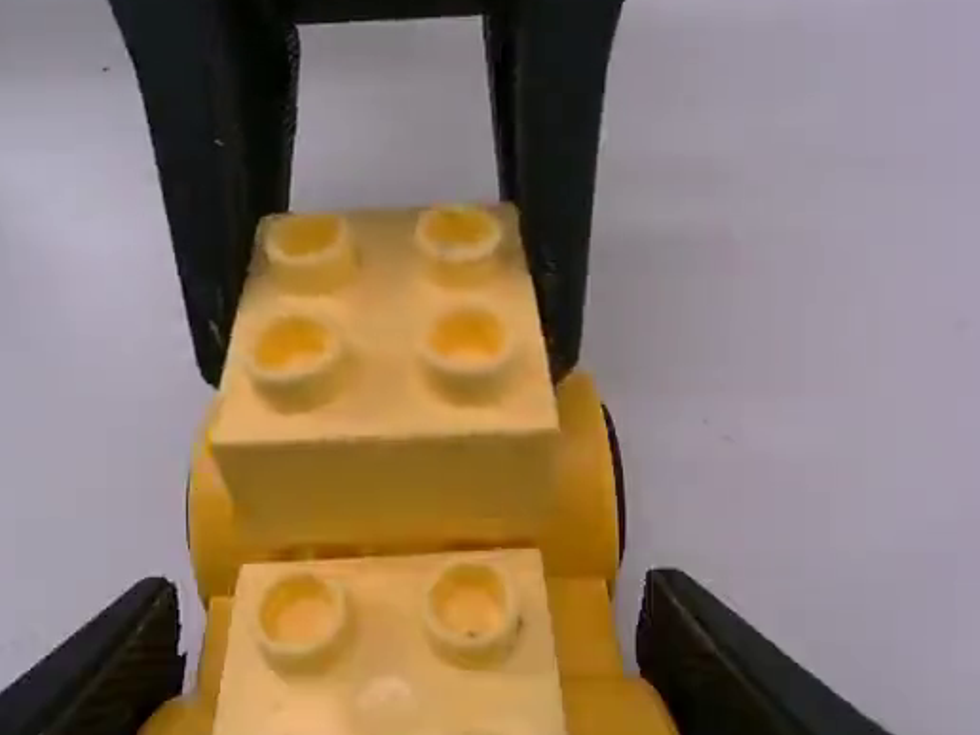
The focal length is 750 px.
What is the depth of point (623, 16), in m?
0.268
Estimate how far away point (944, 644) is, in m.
0.103
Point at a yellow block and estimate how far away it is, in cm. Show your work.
Pixel: (382, 673)
Endpoints: (225, 671), (555, 671)
Size in the image = 555 - 225 = 330 px
Real size: about 3.2 cm
Depth = focal length * real size / size in the image = 750 * 3.2 / 330 = 7.3 cm
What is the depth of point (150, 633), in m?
0.082
